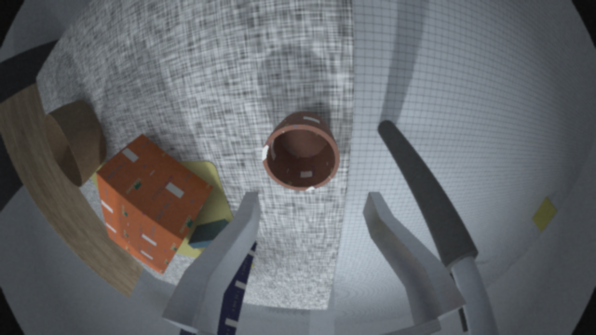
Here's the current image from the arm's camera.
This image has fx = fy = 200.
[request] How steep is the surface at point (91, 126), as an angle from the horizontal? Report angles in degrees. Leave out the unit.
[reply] 81
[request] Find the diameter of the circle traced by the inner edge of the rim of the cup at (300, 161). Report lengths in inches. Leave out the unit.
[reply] 2.1
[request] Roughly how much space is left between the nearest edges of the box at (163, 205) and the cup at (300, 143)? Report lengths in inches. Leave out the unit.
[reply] 4.1
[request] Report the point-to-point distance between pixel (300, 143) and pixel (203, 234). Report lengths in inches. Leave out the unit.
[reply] 7.9
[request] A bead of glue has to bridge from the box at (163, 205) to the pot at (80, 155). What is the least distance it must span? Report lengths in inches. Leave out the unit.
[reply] 2.7
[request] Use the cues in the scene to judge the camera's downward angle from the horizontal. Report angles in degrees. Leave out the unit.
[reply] 55
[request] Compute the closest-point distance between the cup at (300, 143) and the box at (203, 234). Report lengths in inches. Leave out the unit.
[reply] 5.7
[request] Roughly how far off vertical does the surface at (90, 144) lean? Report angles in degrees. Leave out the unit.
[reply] 6
